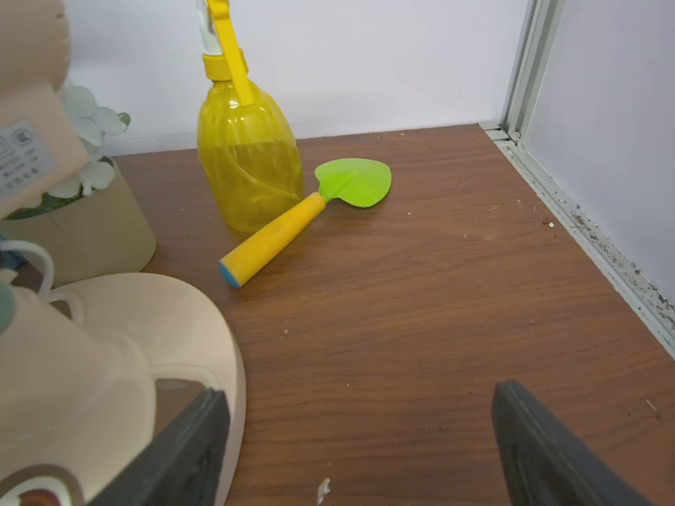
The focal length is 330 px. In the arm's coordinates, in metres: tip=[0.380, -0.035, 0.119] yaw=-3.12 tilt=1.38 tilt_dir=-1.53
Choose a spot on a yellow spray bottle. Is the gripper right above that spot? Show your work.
Yellow spray bottle: pixel (246, 152)
Spot straight below the gripper: below the image
Offset right in the image ~ -0.082 m
Offset up in the image ~ 0.195 m
Image right, in the arm's axes = (cos(yaw), sin(yaw)) = (cos(-3.12), sin(-3.12)) = (-1.000, -0.022)
Image up, in the arm's axes = (-sin(yaw), cos(yaw)) = (0.022, -1.000)
Move = offset right * image right + offset up * image up = -0.082 * (-1.000, -0.022) + 0.195 * (0.022, -1.000) = (0.086, -0.193) m
Goal = tip + move = (0.380, -0.035) + (0.086, -0.193) = (0.466, -0.228) m
Length of the move = sqrt(0.086**2 + (-0.193)**2) = 0.211 m
Lined up (within 0.02 m)? 0.211 >= 0.02, so no
